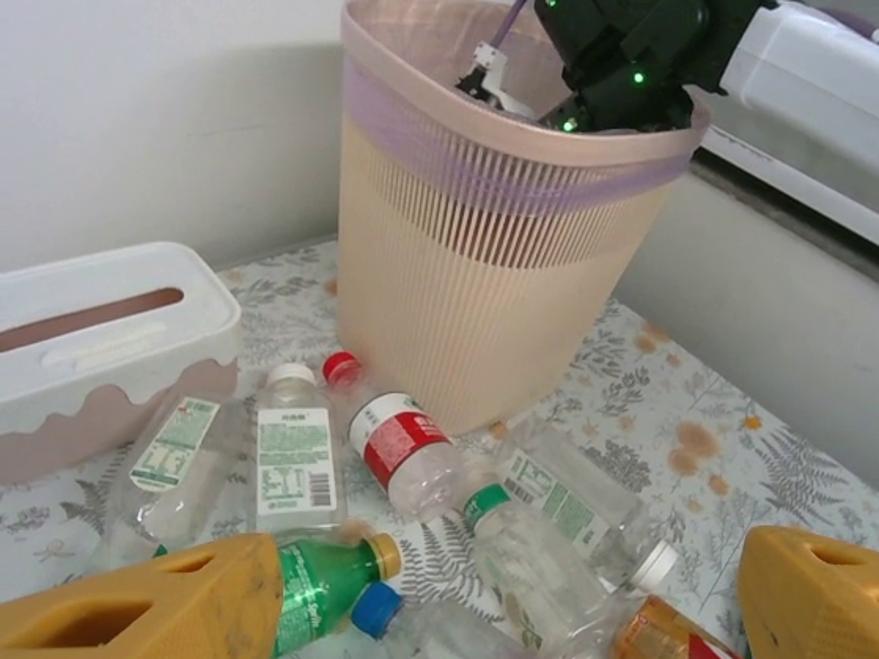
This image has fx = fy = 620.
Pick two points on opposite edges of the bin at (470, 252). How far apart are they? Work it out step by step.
Physical size ≈ 24.6 cm
Edge pixels: (342, 149), (612, 288)
Apparent size = √((612 − 342)² + (288 − 149)²) = 304 px
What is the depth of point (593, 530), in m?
0.47
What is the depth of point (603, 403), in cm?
64.4
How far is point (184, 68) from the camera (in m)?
0.55
